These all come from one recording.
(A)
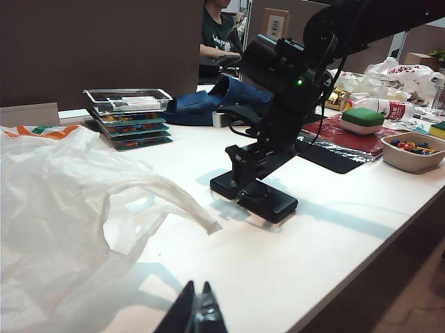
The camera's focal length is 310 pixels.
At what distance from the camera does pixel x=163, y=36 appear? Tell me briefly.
Its depth is about 0.835 m.

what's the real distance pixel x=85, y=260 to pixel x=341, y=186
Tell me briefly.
It comes to 0.487 m.

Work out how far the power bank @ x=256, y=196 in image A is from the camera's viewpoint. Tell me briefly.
0.503 m, roughly.

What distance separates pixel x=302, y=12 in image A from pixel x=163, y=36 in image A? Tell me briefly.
That's roughly 0.591 m.

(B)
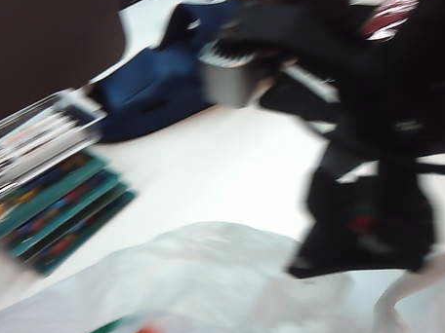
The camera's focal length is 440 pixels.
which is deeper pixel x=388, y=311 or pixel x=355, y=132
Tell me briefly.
Pixel x=388, y=311 is the farther one.

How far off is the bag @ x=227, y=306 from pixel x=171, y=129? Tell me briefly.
Roughly 0.298 m.

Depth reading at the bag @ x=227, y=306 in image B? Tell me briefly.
I'd say 0.366 m.

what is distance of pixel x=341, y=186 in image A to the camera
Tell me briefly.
Roughly 0.609 m from the viewpoint.

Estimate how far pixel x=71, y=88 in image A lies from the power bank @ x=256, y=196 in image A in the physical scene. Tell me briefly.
About 0.526 m.

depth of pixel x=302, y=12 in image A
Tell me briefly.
1.158 m, roughly.

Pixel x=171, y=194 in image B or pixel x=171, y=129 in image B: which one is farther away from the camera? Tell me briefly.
I'd go with pixel x=171, y=129 in image B.

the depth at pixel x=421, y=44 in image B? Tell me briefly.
About 0.176 m.

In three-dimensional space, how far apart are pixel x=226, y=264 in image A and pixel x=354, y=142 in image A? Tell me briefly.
~0.578 m

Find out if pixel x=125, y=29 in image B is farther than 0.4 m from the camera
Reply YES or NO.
YES

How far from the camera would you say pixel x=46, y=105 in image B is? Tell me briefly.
I'd estimate 0.533 m.

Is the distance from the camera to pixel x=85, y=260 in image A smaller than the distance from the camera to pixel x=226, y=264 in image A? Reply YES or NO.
YES

